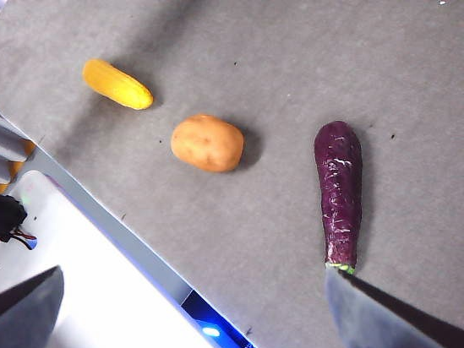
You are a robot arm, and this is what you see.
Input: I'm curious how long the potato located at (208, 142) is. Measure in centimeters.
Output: Roughly 8.6 cm.
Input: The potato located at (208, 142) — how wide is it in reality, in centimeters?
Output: Roughly 6.1 cm.
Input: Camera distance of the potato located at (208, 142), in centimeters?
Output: Roughly 41.9 cm.
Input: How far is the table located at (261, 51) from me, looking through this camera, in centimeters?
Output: Roughly 48.6 cm.
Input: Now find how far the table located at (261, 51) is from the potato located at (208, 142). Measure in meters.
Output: Roughly 0.159 m.
